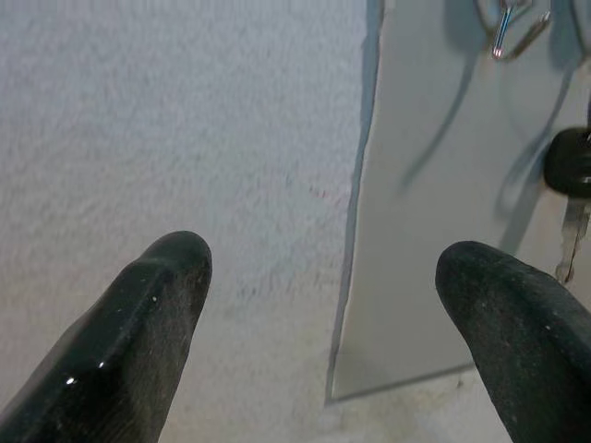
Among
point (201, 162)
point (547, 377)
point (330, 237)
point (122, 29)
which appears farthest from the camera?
point (330, 237)

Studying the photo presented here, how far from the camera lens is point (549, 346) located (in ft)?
0.206

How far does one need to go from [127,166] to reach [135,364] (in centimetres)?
8.4

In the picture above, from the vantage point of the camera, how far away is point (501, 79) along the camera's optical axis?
0.166 meters

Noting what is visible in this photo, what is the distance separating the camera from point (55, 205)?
0.123 metres

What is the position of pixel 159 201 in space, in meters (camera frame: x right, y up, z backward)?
(-0.050, 0.007, -0.134)

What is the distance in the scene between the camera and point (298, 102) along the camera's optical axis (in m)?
0.143

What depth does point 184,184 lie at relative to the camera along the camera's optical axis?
5.34 inches

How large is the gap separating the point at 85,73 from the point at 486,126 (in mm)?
158

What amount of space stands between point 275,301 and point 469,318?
0.298ft

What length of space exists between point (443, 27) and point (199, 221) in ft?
0.395

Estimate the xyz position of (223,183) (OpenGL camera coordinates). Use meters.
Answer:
(-0.029, 0.014, -0.140)

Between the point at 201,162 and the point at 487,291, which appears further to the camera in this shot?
the point at 201,162

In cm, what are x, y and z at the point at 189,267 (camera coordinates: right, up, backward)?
(-2.5, -1.0, -8.6)

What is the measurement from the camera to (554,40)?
16.9cm

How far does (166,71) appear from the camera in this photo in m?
0.123

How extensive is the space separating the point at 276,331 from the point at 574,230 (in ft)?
0.572

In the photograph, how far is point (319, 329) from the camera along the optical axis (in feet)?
0.583

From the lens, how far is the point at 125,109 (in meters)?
0.122

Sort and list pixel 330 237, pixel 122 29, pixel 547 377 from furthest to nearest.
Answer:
pixel 330 237 > pixel 122 29 > pixel 547 377

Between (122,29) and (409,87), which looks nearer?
(122,29)

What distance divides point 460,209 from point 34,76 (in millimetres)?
172

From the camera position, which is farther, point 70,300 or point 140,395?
point 70,300
